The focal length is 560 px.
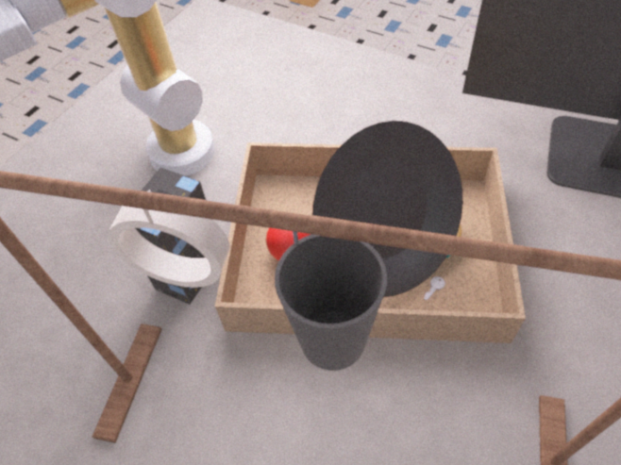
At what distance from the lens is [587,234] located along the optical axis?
2.815 ft

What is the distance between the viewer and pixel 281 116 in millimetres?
1048

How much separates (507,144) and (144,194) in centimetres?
76.2

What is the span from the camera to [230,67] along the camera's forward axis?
44.91 inches

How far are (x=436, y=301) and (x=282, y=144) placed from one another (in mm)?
346

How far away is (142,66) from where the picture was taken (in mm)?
808

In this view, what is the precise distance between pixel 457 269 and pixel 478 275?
33 millimetres

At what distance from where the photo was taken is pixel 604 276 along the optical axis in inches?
13.31

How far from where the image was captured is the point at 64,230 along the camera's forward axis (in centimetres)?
91.6

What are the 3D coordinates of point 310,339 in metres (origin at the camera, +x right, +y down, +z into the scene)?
(0.000, 0.073, 0.381)

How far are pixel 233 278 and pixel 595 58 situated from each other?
620 mm

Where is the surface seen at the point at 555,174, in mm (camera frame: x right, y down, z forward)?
(410, -98, 920)

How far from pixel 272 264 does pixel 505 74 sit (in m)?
0.475

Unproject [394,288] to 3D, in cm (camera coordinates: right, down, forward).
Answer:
(12.0, 7.9, 78.8)

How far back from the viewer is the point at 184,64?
115.3cm

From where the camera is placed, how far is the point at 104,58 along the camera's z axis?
2.347 meters

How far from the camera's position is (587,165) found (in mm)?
927
